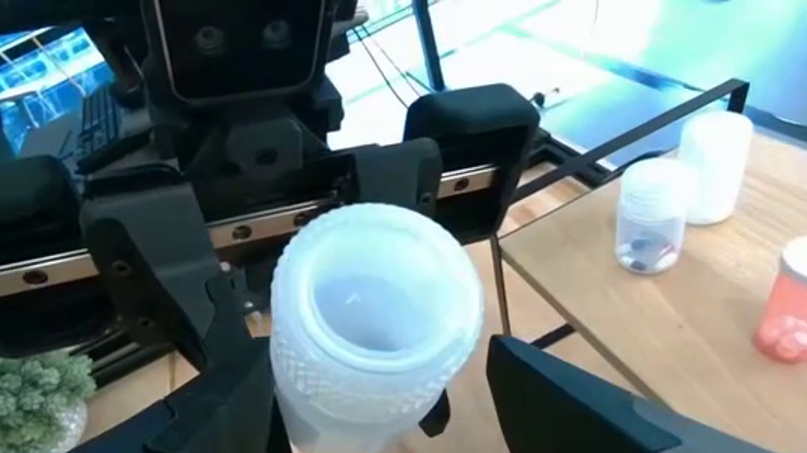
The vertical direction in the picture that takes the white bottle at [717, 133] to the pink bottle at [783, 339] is down.
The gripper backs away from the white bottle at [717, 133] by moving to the left.
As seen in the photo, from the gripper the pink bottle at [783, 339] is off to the right.
